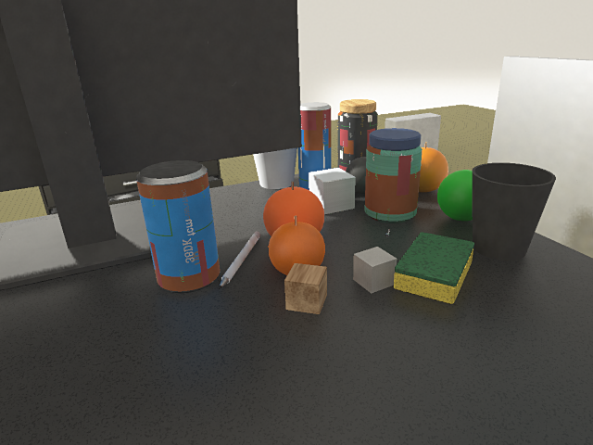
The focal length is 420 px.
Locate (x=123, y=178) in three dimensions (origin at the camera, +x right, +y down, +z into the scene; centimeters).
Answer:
(-79.5, -20.2, 195.1)

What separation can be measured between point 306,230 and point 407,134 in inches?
7.98

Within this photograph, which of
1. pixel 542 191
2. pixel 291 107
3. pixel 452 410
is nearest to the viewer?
pixel 452 410

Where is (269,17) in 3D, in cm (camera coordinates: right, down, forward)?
(-3.4, -25.7, 53.1)

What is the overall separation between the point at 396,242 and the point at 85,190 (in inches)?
14.63

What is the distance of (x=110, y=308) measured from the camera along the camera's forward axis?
411 mm

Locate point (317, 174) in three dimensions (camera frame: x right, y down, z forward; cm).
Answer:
(3.0, -6.8, 60.6)

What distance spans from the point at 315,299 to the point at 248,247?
0.143m

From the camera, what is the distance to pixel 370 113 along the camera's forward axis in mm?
701

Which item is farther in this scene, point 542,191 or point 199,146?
point 199,146

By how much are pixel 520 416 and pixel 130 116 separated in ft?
1.600

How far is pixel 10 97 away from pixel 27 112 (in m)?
0.020

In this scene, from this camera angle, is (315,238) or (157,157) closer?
(315,238)

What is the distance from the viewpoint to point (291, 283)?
0.385 metres

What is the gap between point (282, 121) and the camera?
1.932 ft

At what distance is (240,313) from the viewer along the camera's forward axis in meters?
0.396

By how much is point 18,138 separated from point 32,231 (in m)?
0.142

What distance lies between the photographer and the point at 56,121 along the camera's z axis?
1.497ft

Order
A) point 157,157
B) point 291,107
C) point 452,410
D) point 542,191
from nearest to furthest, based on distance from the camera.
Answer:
point 452,410, point 542,191, point 157,157, point 291,107

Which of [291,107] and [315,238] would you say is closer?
[315,238]

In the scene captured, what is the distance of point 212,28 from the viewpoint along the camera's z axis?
1.671ft

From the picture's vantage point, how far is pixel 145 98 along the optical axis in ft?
1.667

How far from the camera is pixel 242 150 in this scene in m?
0.581
